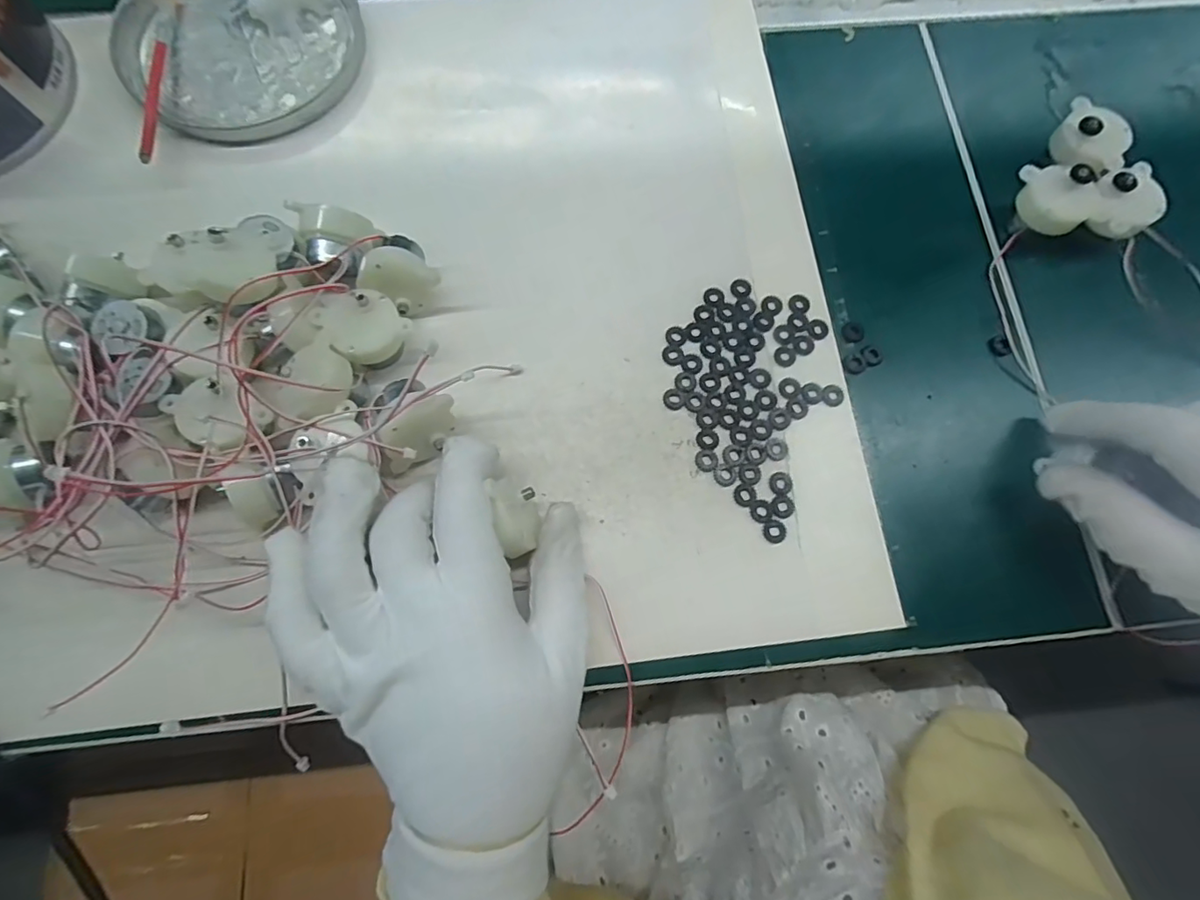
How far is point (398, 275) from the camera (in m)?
0.248
